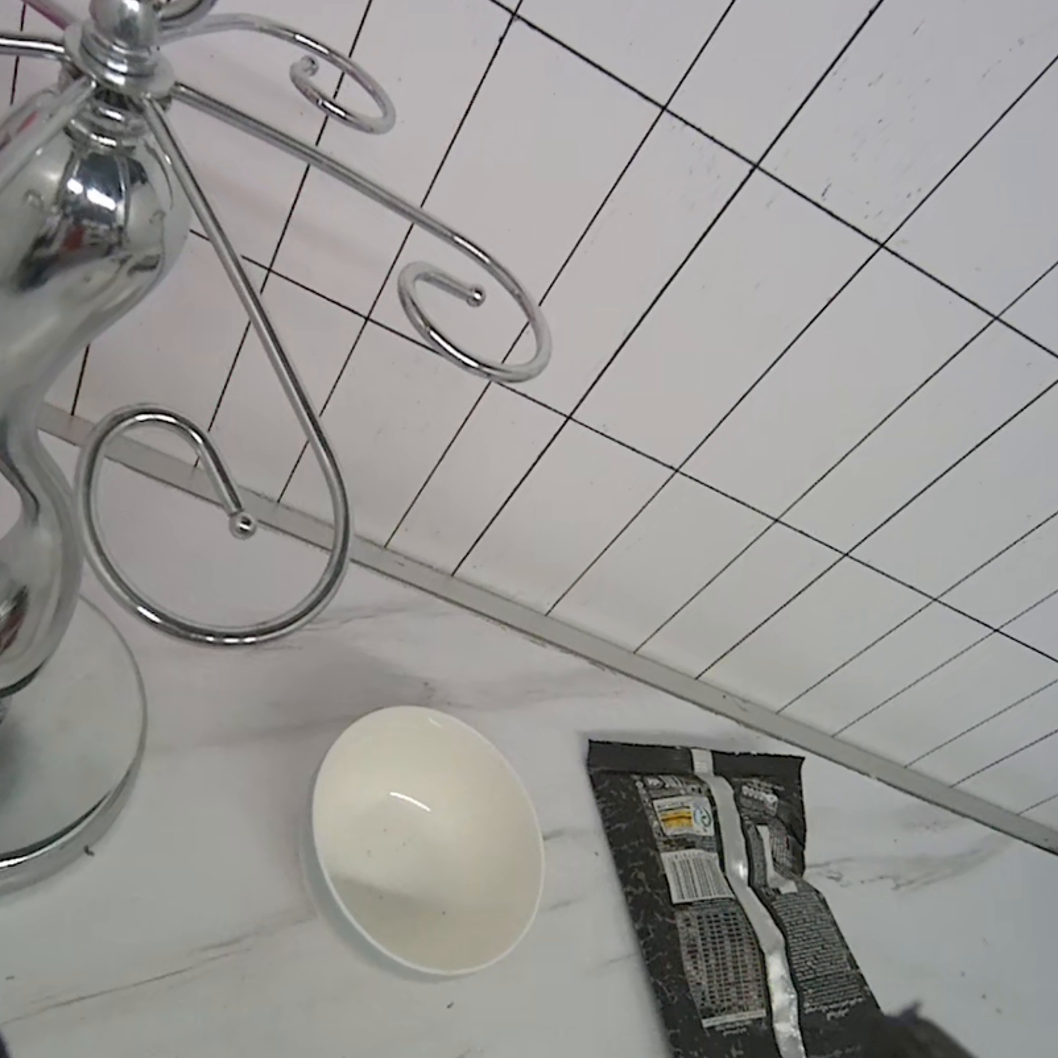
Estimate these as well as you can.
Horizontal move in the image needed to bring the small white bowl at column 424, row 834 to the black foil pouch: right.
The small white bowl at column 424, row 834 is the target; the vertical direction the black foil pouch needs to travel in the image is up.
